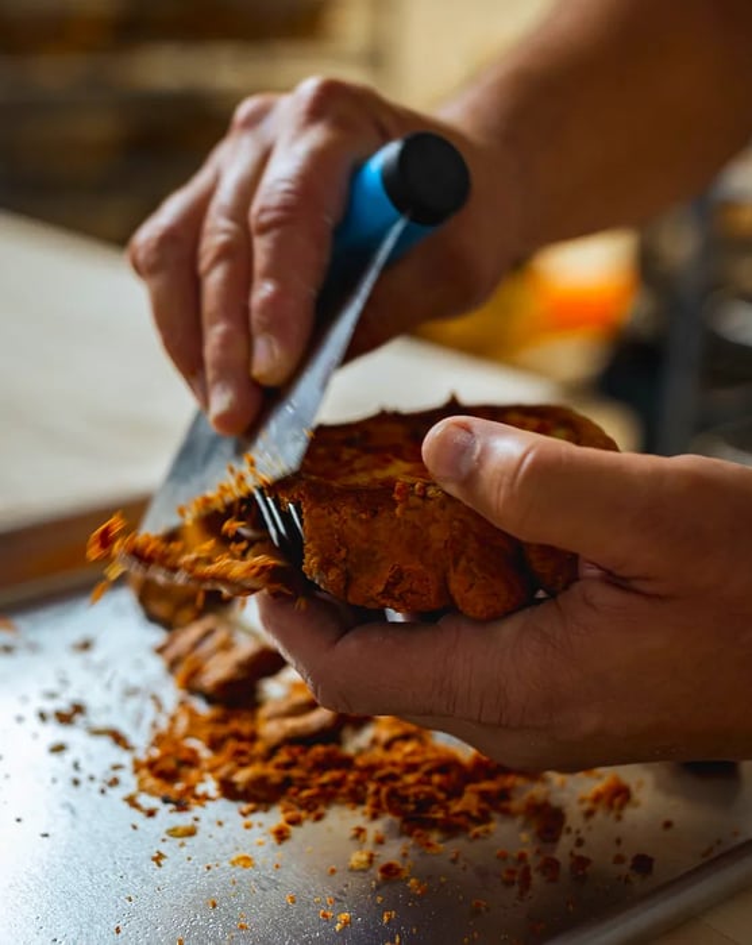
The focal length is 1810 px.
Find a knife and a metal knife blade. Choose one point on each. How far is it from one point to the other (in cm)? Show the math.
Knife: at (348, 284), depth ≈ 55.6 cm
Metal knife blade: at (273, 421), depth ≈ 53.3 cm
Offset in the image plane ≈ 4.8 cm
Depth offset = 55.6 − 53.3 = 2.3 cm
Total distance = √(offset in the image plane² + depth offset²) = √(4.8² + 2.3²) = 5.3 cm
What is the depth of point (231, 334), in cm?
54.7
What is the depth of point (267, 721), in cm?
55.1
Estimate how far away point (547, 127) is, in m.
0.66
